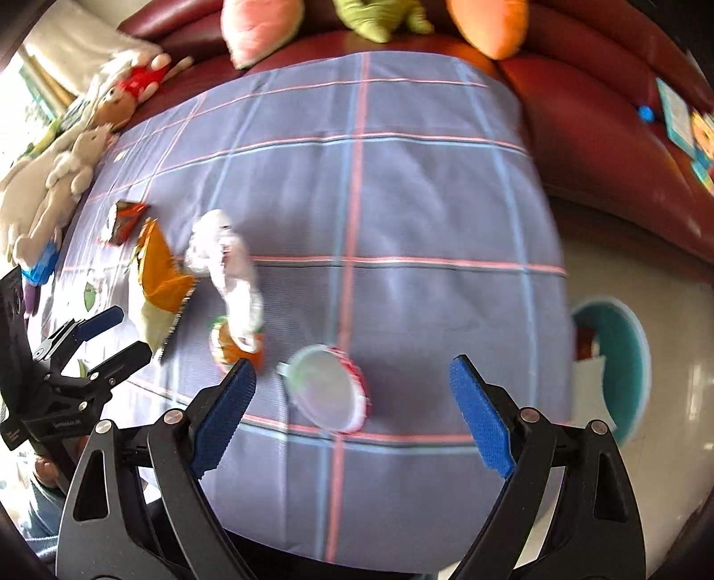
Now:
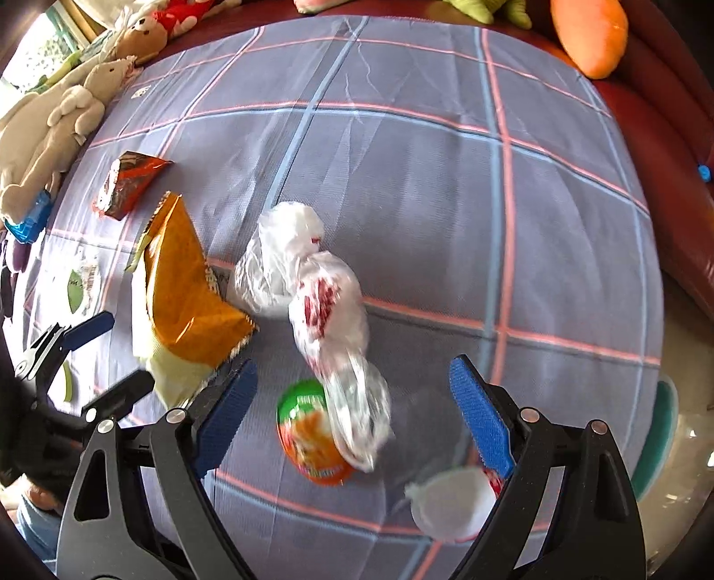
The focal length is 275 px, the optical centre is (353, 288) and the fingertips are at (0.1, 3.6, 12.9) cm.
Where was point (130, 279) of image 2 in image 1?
[127, 280]
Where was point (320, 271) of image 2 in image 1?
[221, 240]
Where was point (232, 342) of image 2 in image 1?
[184, 293]
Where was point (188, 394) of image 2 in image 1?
[163, 337]
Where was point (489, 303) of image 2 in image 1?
[337, 244]
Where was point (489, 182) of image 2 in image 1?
[340, 169]
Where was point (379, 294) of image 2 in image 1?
[264, 253]
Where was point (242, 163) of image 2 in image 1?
[192, 197]
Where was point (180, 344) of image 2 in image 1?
[156, 296]
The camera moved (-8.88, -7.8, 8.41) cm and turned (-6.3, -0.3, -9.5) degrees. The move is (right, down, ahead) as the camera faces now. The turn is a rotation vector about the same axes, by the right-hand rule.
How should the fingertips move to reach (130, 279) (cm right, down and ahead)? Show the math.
In image 1: (127, 280)
Lens distortion: too large to triangulate
Depth ≈ 18.8 cm
Right of the camera ≈ -20.1 cm
Down from the camera ≈ -0.8 cm
From the fingertips = (right, down, depth) - fingertips = (-20.1, -0.8, 18.8) - (0.1, 3.6, 12.9) = (-20.2, -4.4, 5.9) cm
If I closed now, would that point be between the fingertips? no
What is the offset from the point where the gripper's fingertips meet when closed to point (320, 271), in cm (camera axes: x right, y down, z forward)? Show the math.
In image 1: (221, 240)
Lens distortion: too large to triangulate
Depth ≈ 12.9 cm
Right of the camera = (x - centre x) · depth / focal length = (320 - 353) · 12.9 / 275 = -1.5 cm
Down from the camera = (y - centre y) · depth / focal length = (271 - 288) · 12.9 / 275 = -0.8 cm
From the fingertips = (right, down, depth) - fingertips = (-1.5, -0.8, 12.9) - (0.1, 3.6, 12.9) = (-1.6, -4.4, 0.0) cm
If I closed now, would that point be between the fingertips? no
